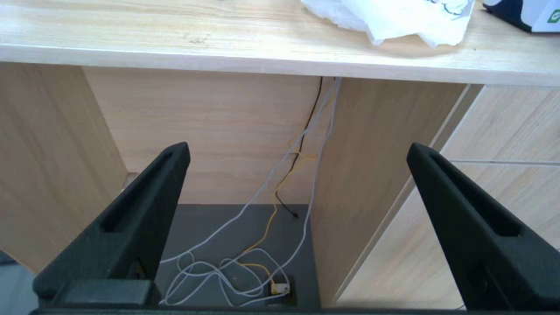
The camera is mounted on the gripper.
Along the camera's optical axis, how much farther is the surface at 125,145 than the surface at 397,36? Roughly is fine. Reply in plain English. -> The additional distance from the camera to the surface at 125,145, beyond the surface at 397,36, is 71 cm.
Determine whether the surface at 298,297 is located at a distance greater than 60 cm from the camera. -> yep
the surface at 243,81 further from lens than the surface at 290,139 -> nope
